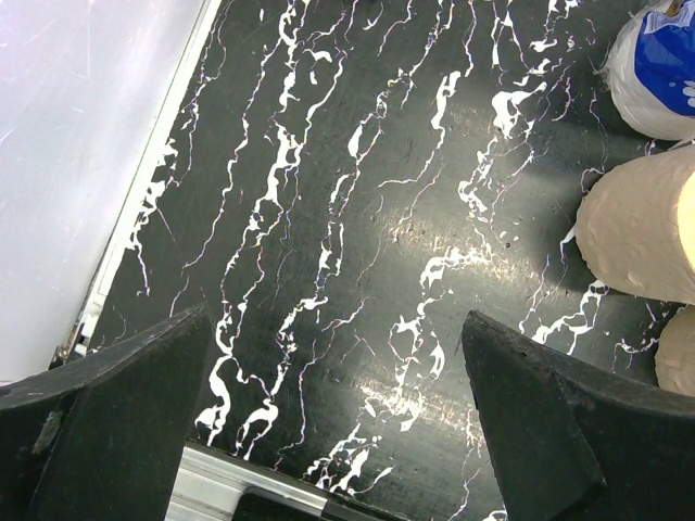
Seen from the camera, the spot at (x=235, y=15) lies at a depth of 35.6 cm.
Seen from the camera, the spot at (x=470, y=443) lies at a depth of 35.6 cm.
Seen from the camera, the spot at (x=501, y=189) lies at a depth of 35.6 cm.
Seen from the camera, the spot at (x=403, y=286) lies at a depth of 35.6 cm.
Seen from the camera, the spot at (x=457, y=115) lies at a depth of 35.6 cm.
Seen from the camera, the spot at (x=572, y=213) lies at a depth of 35.6 cm.
